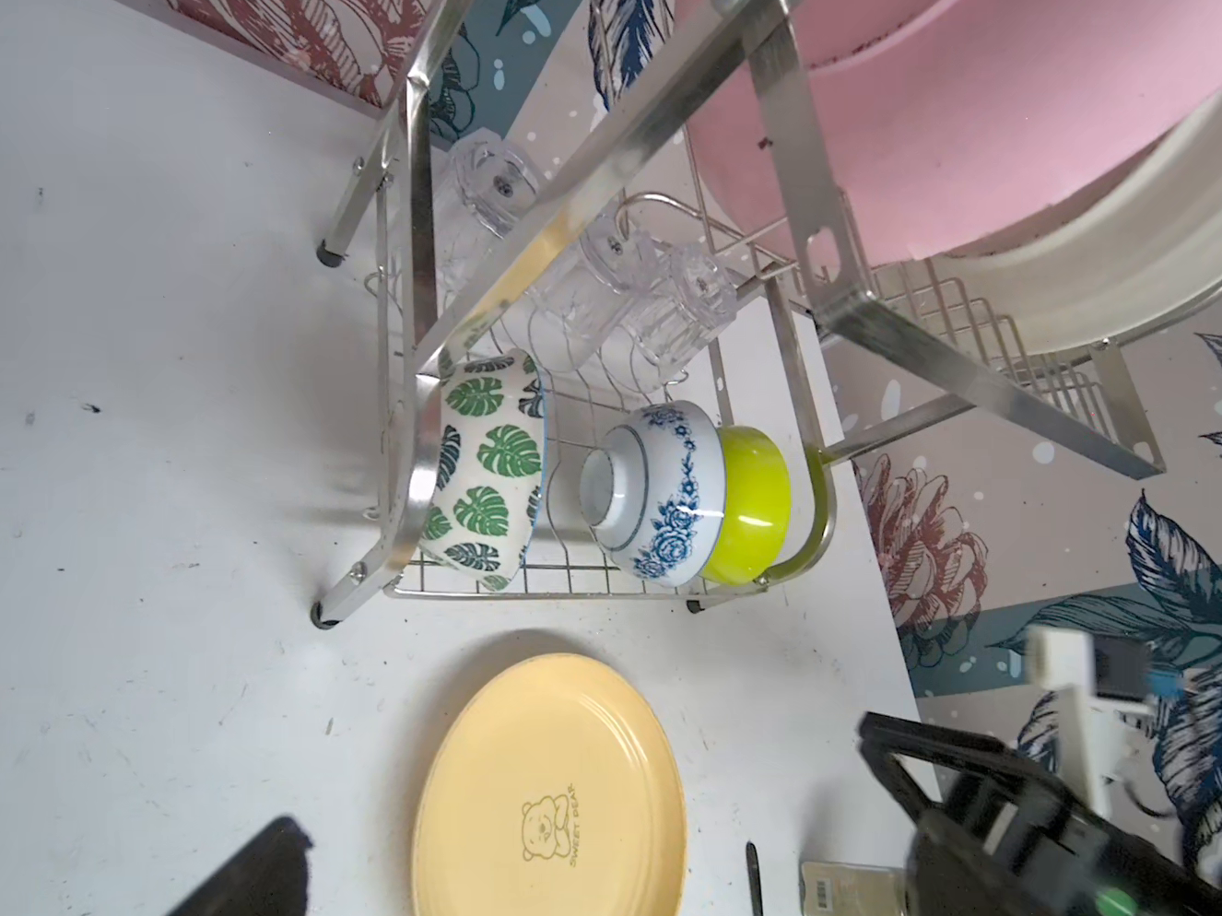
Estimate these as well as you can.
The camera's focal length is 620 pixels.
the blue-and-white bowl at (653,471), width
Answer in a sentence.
The blue-and-white bowl at (653,471) is roughly 9.0 cm across.
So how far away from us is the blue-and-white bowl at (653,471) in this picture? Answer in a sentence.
In this image, the depth of the blue-and-white bowl at (653,471) is roughly 36.5 cm.
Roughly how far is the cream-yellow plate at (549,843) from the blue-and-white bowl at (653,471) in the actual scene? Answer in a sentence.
The estimated distance from the blue-and-white bowl at (653,471) to the cream-yellow plate at (549,843) is 22.6 cm.
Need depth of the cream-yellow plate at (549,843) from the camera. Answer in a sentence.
From the lens, the cream-yellow plate at (549,843) is about 38.7 cm away.
